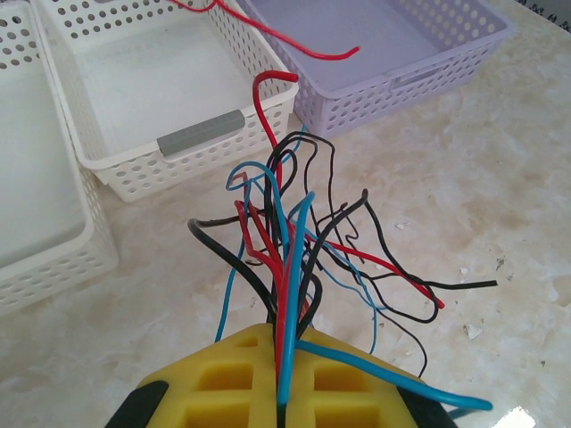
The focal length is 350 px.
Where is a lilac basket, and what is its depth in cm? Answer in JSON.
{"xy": [425, 48], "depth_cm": 48.9}
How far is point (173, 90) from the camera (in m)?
0.441
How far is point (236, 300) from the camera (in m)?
0.323
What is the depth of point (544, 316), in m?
0.320
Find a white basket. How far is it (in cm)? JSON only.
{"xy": [145, 69], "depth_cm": 45.8}
